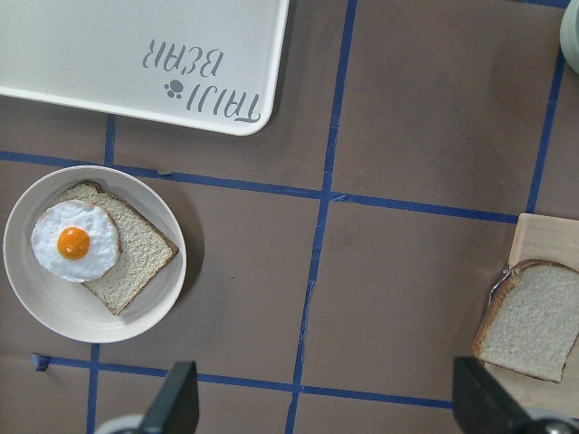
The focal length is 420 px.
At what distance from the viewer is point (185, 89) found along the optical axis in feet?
1.492

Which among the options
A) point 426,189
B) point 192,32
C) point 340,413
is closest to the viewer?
point 192,32

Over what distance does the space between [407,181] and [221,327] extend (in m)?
0.275

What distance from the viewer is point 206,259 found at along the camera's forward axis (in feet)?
1.594

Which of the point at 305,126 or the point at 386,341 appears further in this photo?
the point at 386,341

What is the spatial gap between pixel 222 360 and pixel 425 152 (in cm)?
33.9

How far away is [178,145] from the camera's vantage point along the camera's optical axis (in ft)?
1.528

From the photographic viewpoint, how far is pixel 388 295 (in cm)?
49.4

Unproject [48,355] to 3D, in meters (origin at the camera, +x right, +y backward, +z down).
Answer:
(-0.292, -0.503, 0.167)

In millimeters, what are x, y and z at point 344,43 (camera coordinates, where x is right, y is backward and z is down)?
(57, -450, -186)

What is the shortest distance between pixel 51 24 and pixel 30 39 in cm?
2.8

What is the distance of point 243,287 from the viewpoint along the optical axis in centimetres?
49.1

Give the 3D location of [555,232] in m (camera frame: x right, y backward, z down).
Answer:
(0.299, -0.475, 0.018)

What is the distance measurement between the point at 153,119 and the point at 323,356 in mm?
334

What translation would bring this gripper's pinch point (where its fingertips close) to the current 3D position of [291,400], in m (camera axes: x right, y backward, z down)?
(-0.011, -0.353, 0.167)

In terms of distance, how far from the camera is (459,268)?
492mm

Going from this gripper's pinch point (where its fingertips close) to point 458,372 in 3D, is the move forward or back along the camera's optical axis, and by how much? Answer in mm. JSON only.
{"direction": "back", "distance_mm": 20}

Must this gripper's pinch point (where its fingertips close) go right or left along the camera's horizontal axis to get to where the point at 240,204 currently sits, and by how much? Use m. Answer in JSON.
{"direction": "left", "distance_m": 0.070}

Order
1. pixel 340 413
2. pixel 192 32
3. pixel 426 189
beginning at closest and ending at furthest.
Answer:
pixel 192 32 < pixel 426 189 < pixel 340 413

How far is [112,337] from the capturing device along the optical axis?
477 millimetres

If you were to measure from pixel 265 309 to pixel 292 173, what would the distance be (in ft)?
0.536

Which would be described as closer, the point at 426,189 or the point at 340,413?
the point at 426,189

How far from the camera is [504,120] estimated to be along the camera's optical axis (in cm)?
46.5

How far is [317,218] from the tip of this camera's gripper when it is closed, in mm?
325

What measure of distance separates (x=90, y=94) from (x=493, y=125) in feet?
1.452

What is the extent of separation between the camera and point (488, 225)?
1.588ft

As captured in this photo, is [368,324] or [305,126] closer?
[305,126]
